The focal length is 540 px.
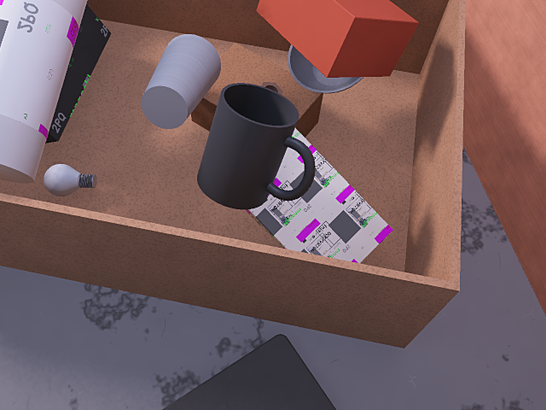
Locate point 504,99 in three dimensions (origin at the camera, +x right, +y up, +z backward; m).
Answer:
(0.402, 0.183, -0.934)

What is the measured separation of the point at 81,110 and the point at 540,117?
2.261 feet

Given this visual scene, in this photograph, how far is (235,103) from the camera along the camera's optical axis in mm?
508

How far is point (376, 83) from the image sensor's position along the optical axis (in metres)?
0.75

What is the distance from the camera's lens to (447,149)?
519 mm

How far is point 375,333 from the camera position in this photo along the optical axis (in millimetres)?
546

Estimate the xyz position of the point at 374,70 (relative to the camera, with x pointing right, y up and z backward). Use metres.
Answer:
(0.109, 0.144, -0.575)

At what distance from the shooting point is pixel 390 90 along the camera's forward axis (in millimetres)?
744

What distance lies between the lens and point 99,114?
2.302 feet

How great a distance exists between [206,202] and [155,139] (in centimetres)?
11.5

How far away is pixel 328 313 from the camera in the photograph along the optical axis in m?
0.52

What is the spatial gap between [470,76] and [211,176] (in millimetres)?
722

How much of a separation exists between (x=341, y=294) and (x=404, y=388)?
15.1cm

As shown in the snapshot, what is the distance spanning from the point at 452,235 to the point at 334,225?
0.477 ft

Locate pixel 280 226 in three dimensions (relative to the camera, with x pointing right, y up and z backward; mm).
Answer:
(8, -23, -559)

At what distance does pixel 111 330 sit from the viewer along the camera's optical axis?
565mm

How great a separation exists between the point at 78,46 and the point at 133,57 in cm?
9.5

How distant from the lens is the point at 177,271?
0.50 meters
